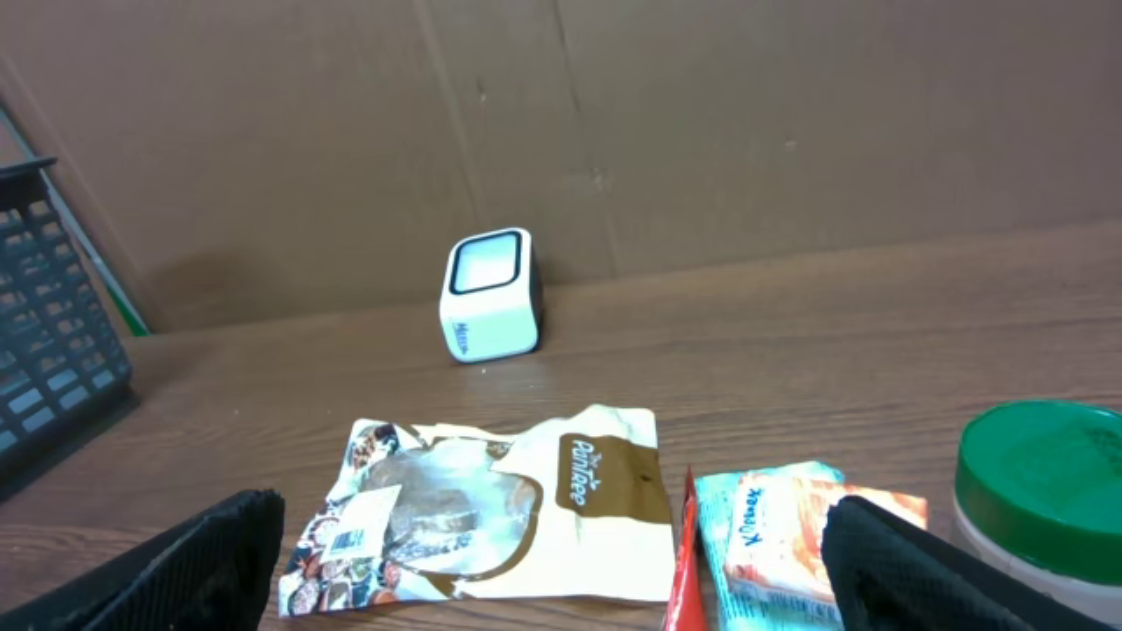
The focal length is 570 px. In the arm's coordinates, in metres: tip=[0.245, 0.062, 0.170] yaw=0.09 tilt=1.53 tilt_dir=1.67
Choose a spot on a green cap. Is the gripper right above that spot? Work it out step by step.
Green cap: pixel (1038, 481)
Where the gripper would land: below the picture
Error right in the picture ≈ 0.145 m
Error up in the picture ≈ 0.078 m
Picture right, in the arm's axes = (cos(yaw), sin(yaw)) = (cos(0.09), sin(0.09)) = (0.996, 0.090)
Picture up, in the arm's axes = (-sin(yaw), cos(yaw)) = (-0.090, 0.996)
Move = error right × picture right + error up × picture up = 0.145 × (0.996, 0.090) + 0.078 × (-0.090, 0.996) = (0.137, 0.091) m
Goal = tip + move = (0.245, 0.062) + (0.137, 0.091) = (0.382, 0.153) m
Length of the move = √(0.137² + 0.091²) = 0.164 m
Lined up (within 0.02 m)? 0.164 ≥ 0.02, so no
